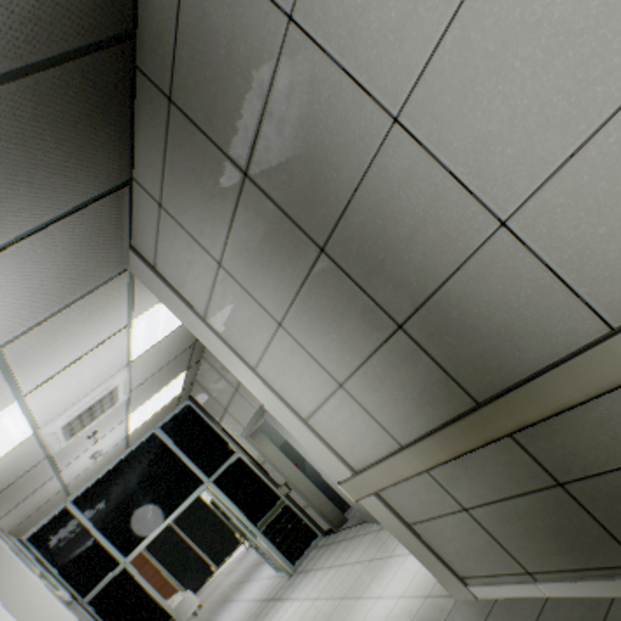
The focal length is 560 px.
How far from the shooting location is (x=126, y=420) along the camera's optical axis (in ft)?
25.7

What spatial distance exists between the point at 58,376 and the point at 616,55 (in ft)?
15.2

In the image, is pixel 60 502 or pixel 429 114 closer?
pixel 429 114

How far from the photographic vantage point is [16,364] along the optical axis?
13.4 feet

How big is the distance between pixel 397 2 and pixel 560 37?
0.49 metres

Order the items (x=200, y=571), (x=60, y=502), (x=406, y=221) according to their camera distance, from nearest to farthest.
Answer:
(x=406, y=221), (x=60, y=502), (x=200, y=571)

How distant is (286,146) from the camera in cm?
227

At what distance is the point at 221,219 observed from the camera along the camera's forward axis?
9.73 feet

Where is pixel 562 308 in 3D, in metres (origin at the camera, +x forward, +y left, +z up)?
(1.77, -0.84, 0.01)

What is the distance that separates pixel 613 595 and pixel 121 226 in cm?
341

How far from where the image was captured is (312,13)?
70.8 inches

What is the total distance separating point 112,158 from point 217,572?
19892 millimetres

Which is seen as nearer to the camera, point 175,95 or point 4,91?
point 4,91

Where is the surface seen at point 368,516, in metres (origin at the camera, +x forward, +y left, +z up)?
(7.19, -0.78, -2.67)

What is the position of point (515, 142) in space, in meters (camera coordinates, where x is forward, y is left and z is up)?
(1.55, -0.59, 0.48)

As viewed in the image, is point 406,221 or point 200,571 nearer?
point 406,221

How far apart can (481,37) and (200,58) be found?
4.18 ft

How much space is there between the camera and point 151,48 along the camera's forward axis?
2507 millimetres

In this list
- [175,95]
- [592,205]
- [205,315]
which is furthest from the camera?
[205,315]

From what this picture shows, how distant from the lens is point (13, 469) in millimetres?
5789

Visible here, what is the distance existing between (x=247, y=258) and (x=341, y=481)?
5.82 feet

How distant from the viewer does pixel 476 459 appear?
264 centimetres

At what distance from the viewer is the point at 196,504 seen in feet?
71.4
